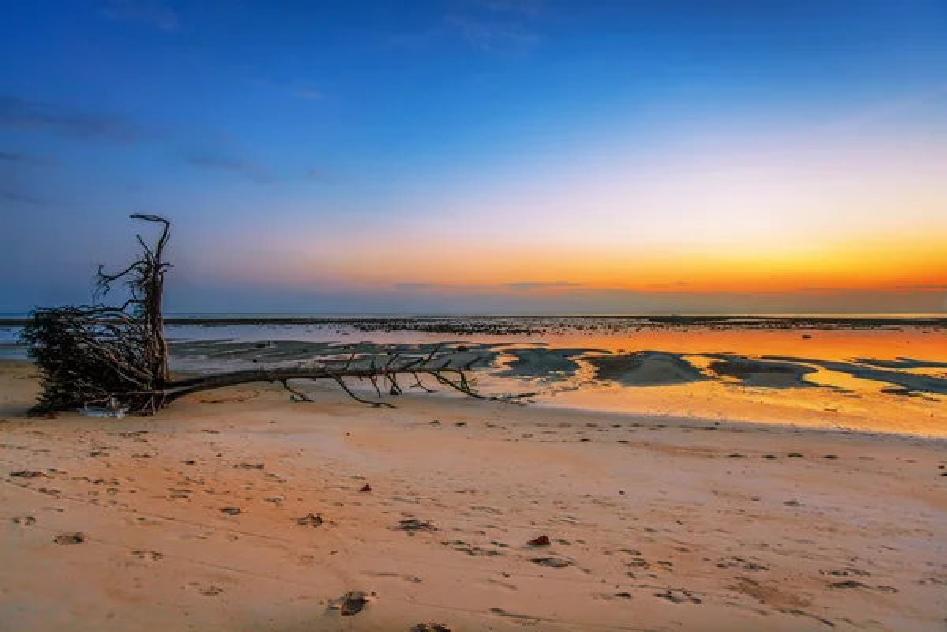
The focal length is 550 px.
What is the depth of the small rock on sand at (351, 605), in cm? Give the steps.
Opposite edges: (335, 611), (366, 593)
Real span ≈ 25.8 cm
Span in the image = √((366 - 335)² + (611 - 593)²) = 36 px
Depth = focal length × real span / span in the image = 550 × 25.8 / 36 = 394.2 cm
